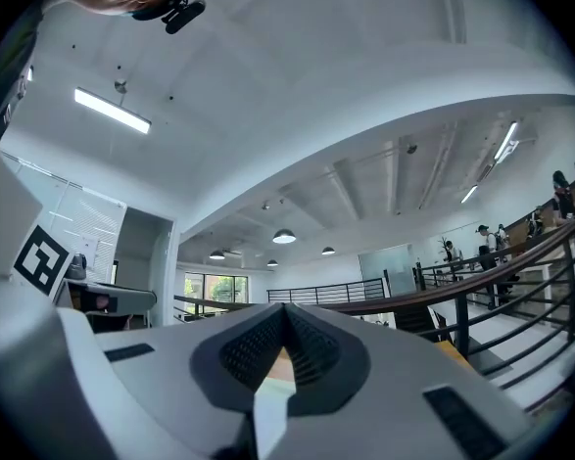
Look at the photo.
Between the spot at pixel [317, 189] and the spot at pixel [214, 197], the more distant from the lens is the spot at pixel [317, 189].
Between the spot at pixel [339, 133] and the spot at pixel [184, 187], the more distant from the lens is the spot at pixel [184, 187].
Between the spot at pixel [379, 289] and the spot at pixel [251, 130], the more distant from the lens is the spot at pixel [379, 289].
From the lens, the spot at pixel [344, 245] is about 7.42 metres away.
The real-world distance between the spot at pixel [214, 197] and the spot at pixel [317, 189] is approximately 3.30 metres.
